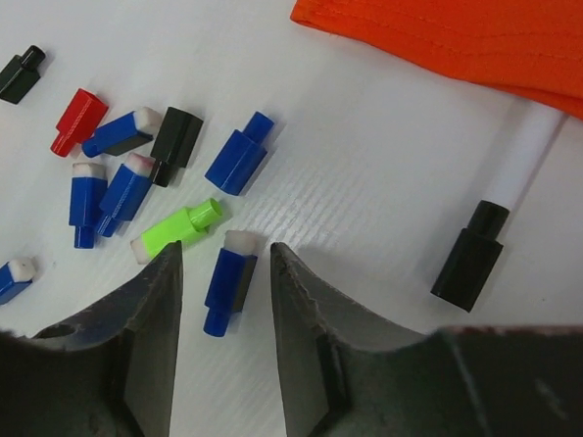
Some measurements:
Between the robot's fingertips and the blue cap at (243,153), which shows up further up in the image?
the blue cap at (243,153)
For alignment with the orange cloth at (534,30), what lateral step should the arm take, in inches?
3.6 inches to the right
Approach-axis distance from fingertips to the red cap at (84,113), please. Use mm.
~78 millimeters
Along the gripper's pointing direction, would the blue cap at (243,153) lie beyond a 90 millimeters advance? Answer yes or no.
no
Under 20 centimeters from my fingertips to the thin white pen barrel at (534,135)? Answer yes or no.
yes
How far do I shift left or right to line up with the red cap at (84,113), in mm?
68 millimeters to the left
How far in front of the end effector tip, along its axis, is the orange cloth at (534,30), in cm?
~3.7 centimeters
